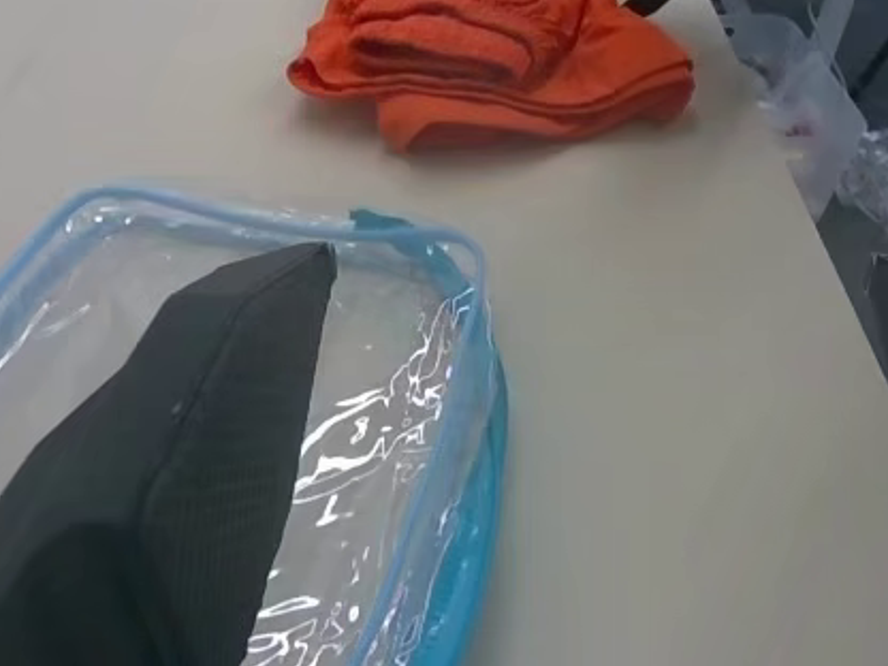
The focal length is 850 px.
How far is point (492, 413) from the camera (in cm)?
27.8
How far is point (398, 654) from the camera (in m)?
0.21
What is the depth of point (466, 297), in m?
0.32
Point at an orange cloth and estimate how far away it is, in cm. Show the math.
Location: (472, 45)
Opposite edges: (304, 50), (655, 26)
Size in the image = sqrt((655 - 304)^2 + (50 - 26)^2) = 352 px
Real size ≈ 18.5 cm
Distance = focal length * real size / size in the image = 850 * 18.5 / 352 = 44.7 cm
